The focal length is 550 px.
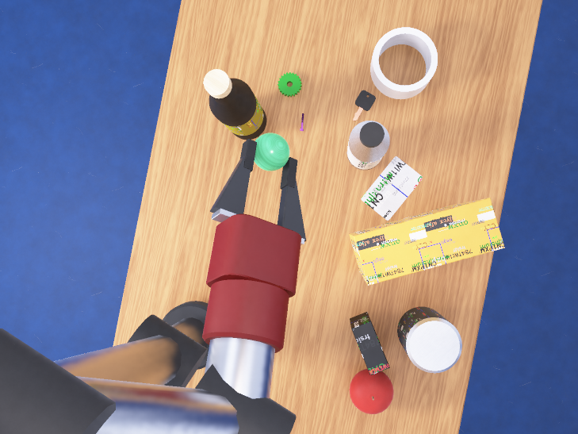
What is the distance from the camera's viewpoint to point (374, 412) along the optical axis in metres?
0.797

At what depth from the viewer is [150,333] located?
2.223 feet

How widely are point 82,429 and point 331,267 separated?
1.920ft

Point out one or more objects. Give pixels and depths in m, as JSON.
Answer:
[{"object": "bottle", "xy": [235, 105], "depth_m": 0.696}, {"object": "ball", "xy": [271, 151], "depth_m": 0.562}, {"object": "gear", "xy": [286, 81], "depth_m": 0.857}, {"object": "card", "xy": [392, 188], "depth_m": 0.848}]

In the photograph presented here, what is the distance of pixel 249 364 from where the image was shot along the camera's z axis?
462 millimetres

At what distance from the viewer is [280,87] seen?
2.812ft

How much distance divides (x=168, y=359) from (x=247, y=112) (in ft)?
1.064

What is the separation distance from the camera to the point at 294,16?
866 millimetres

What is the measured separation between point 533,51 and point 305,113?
0.969m

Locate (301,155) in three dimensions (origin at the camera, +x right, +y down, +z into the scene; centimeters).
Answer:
(2.0, -9.6, 86.1)

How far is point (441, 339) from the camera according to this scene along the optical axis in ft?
2.398

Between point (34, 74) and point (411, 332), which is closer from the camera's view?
point (411, 332)

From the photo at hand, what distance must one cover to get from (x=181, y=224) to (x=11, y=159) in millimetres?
1009

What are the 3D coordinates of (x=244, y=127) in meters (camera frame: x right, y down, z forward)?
(-0.061, -0.124, 0.771)

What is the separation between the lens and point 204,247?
2.857 feet

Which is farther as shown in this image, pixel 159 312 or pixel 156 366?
pixel 159 312

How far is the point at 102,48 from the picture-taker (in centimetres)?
161.7
